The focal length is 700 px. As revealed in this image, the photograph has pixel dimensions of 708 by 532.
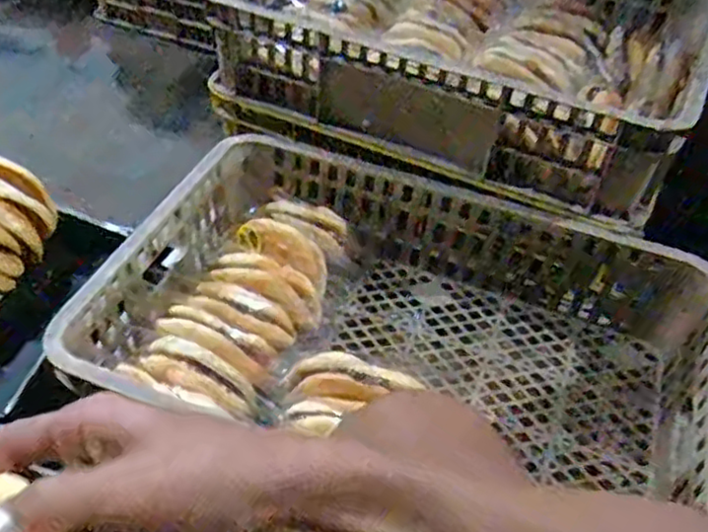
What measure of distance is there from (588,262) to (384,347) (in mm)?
269

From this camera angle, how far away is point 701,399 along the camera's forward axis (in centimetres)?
71.4

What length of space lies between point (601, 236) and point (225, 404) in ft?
1.570

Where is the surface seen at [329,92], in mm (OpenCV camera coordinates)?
(-32, -224, 922)

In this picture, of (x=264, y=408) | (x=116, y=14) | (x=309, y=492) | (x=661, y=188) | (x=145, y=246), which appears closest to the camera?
(x=309, y=492)

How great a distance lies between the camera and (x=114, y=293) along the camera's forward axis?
724 mm

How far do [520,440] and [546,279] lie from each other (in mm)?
226

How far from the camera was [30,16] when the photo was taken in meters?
1.707

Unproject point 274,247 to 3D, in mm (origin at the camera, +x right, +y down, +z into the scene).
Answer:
(-99, -23, 871)

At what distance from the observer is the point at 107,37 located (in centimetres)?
167.8

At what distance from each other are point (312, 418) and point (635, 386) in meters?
0.415

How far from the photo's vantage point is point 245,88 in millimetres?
966

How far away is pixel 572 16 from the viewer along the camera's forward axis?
108.1cm

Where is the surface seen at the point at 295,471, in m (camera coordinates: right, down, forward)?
(-0.023, 0.080, 0.270)

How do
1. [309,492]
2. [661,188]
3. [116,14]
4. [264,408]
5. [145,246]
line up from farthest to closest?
[116,14] → [661,188] → [145,246] → [264,408] → [309,492]

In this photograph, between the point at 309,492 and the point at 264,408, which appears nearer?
the point at 309,492

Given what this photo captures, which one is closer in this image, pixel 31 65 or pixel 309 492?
pixel 309 492

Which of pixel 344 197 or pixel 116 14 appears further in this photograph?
pixel 116 14

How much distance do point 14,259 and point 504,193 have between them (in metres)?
0.691

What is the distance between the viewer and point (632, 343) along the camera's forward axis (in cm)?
88.9

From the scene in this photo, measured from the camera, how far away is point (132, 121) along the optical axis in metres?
1.772

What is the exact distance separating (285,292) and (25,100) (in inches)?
51.82

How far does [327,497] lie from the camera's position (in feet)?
0.888
